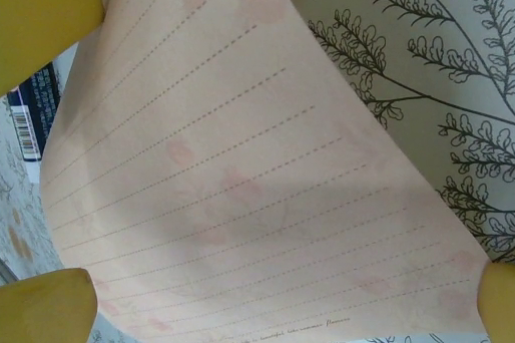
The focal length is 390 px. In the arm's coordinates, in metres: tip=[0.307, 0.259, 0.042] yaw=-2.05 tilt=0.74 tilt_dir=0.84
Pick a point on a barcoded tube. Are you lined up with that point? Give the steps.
Barcoded tube: at (30, 121)
Where the gripper would land if lowered straight down: (344, 244)
Gap right in the image ~ -0.206 m
Gap up in the image ~ 0.009 m
Image right, in the arm's axes = (cos(yaw), sin(yaw)) = (cos(-2.05), sin(-2.05)) = (-0.461, -0.887)
Image up, in the arm's axes = (-sin(yaw), cos(yaw)) = (0.887, -0.461)
Move = gap right * image right + gap up * image up = -0.206 * (-0.461, -0.887) + 0.009 * (0.887, -0.461) = (0.103, 0.179) m
Target = tip + move = (0.307, 0.259) + (0.103, 0.179) = (0.410, 0.438) m
Distance to move = sqrt(0.103**2 + 0.179**2) = 0.207 m
Lined up (within 0.02 m)? 0.207 >= 0.02, so no
